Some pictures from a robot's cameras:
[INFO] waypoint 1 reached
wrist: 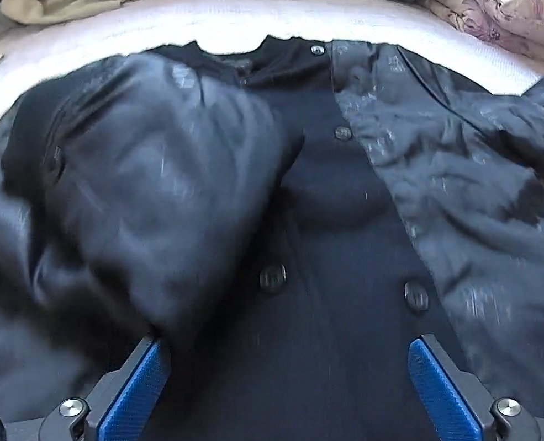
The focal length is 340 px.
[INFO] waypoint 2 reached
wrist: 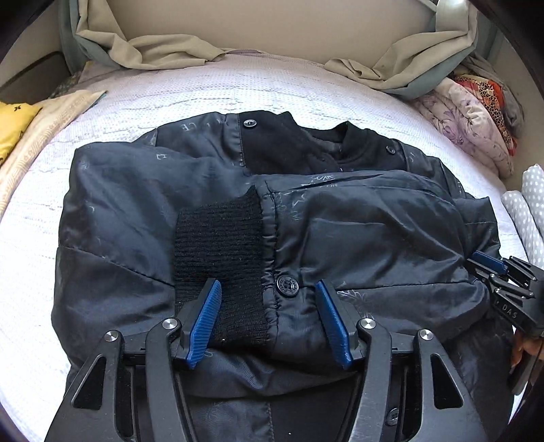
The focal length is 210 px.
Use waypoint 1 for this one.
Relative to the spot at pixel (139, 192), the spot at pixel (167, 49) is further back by 0.22 m.
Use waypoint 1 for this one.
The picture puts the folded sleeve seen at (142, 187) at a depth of 0.13 m.
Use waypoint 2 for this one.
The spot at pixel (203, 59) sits 0.41 m from the camera.
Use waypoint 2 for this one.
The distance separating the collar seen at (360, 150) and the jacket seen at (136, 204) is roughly 0.26 m.
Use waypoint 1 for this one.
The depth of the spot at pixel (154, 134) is 0.14 m.
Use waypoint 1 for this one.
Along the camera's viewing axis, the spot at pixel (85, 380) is 0.13 m out.
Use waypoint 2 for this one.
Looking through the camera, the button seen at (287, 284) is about 0.11 m away.
